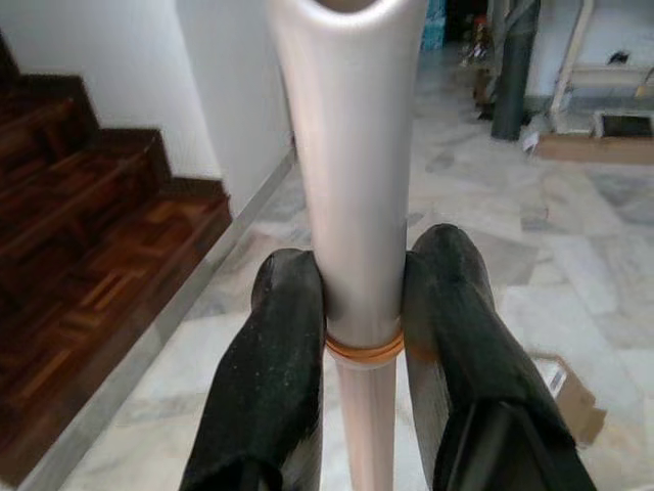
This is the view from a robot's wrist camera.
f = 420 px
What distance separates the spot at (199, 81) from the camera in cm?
109.7

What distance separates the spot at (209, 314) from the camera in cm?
111.9

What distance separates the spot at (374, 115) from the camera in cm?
6.7

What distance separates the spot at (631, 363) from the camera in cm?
90.1

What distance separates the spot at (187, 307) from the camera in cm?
112.2

